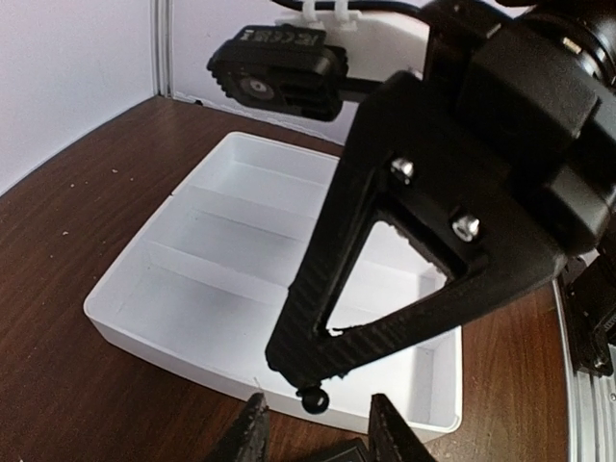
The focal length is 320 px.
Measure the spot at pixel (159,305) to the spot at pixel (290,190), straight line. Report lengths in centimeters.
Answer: Approximately 19.7 centimeters
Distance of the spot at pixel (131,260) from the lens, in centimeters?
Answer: Approximately 23.1 centimeters
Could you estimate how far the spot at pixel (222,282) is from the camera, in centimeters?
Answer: Approximately 25.5 centimeters
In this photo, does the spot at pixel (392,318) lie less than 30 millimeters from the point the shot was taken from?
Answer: No
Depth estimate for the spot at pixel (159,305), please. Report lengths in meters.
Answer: Approximately 0.239 meters
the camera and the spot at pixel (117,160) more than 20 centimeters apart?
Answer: Yes
